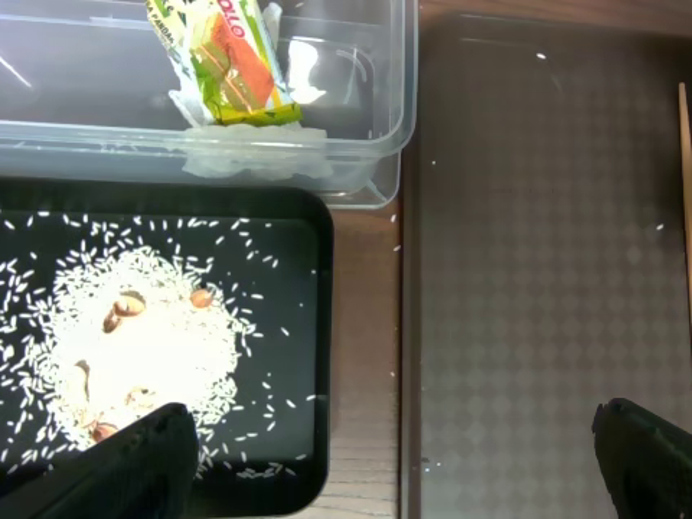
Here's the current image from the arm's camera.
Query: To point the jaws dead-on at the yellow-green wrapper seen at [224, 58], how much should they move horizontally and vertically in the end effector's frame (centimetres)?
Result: left 9 cm and up 6 cm
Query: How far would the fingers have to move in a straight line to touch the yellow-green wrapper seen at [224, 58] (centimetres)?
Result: around 24 cm
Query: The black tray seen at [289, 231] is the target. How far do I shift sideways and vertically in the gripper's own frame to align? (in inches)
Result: left 3 in and down 2 in
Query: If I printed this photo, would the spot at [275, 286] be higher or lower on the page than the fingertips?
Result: higher
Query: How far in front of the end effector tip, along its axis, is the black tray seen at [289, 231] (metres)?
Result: around 0.22 m
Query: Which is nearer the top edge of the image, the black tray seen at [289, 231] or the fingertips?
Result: the black tray seen at [289, 231]
